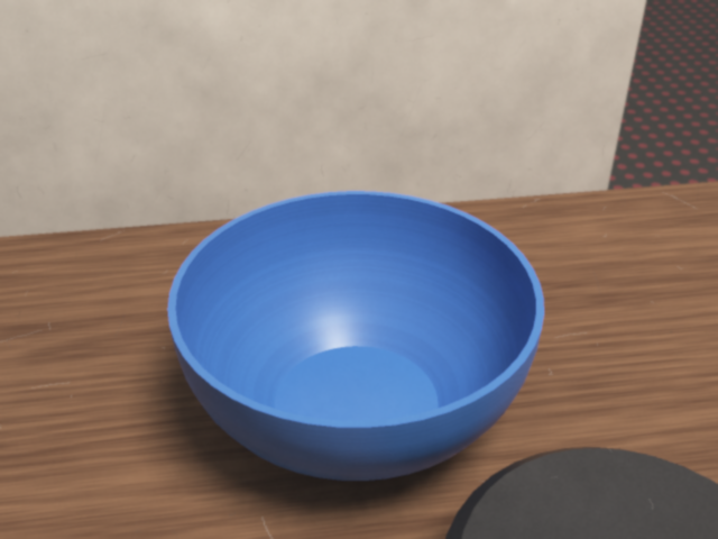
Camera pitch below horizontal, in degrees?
37°
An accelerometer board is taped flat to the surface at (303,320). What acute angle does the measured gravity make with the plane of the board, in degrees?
45°
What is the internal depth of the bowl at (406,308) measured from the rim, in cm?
4.6 cm
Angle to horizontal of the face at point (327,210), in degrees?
87°
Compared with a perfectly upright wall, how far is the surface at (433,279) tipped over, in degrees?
28°
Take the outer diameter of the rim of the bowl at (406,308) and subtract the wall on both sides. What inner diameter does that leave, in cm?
10.3 cm
